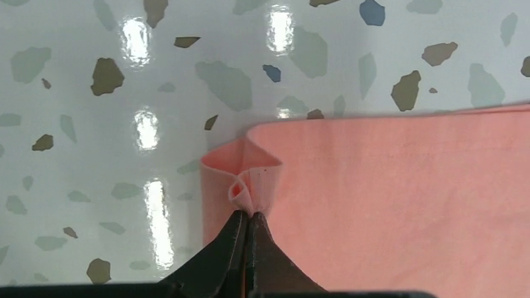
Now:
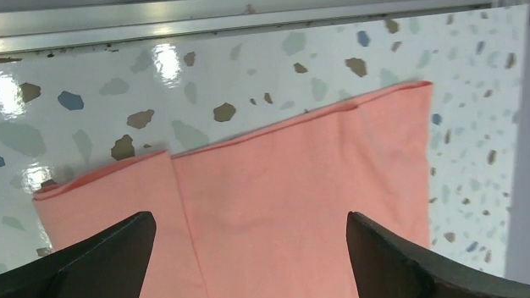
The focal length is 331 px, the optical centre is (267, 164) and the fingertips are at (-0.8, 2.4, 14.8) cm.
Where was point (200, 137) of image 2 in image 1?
[495, 93]
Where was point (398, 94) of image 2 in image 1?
out of view
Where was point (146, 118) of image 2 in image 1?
[445, 53]
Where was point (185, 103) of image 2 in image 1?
[496, 42]
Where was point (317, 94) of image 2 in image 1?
out of view
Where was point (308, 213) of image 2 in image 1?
out of view
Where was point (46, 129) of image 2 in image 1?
[335, 45]
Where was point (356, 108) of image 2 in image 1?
out of view
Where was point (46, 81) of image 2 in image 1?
out of view
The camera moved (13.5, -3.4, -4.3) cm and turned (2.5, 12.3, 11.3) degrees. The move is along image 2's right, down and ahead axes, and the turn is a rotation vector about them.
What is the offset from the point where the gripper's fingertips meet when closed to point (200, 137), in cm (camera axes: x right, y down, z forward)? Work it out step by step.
Same point in image 1: (495, 93)
Lens distortion: small
With the camera's turn undone = (495, 93) rotated by (-2.5, -12.3, -11.3) degrees = (387, 83)
Disparity in x = 387 - 200 = 187 px
Pixels from centre = 387 - 267 = 120 px
Depth = (focal length * move right - pixels from centre * move ahead) / disparity = (331 * 13.5 - 120 * (-4.3)) / 187 = (4468.5 - (-516)) / 187 = 4984.5 / 187 = 26.7 cm
Right of the camera = (x - centre x) * depth / focal length = (200 - 267) * 26.7 / 331 = -5.4 cm
Down from the camera = (y - centre y) * depth / focal length = (137 - 164) * 26.7 / 331 = -2.2 cm
Offset = (right, down, depth) - fingertips = (-5.4, -2.2, 26.7) - (-0.8, 2.4, 14.8) = (-4.6, -4.6, 11.9) cm
Is that point where the fingertips would close? no
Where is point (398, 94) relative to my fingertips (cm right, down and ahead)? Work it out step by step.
Same point in image 1: out of view, so can't triangulate
Depth by eye ~ 33.2 cm
Right of the camera ~ 13.3 cm
Down from the camera ~ -7.1 cm
Offset = (right, down, depth) - fingertips = (13.3, -7.1, 33.2) - (-0.8, 2.4, 14.8) = (14.1, -9.5, 18.4) cm
Is that point where the fingertips would close? no
